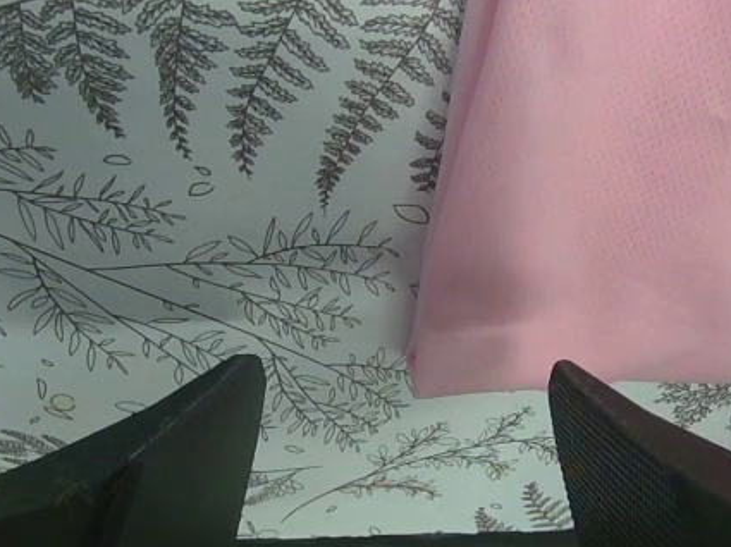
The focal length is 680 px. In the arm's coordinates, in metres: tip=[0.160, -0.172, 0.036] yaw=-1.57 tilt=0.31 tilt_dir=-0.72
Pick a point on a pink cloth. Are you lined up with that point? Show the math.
Pink cloth: pixel (704, 183)
Where the gripper would land: (380, 306)
Gap right in the picture ≈ 0.072 m
Gap up in the picture ≈ 0.034 m
Picture right, in the arm's axes = (cos(yaw), sin(yaw)) = (cos(-1.57), sin(-1.57)) = (0.001, -1.000)
Picture up, in the arm's axes = (-sin(yaw), cos(yaw)) = (1.000, 0.001)
Move = gap right × picture right + gap up × picture up = 0.072 × (0.001, -1.000) + 0.034 × (1.000, 0.001) = (0.034, -0.072) m
Target = tip + move = (0.160, -0.172) + (0.034, -0.072) = (0.194, -0.244) m
Length of the move = √(0.034² + (-0.072)²) = 0.080 m
Lined up (within 0.02 m)? 0.080 ≥ 0.02, so no
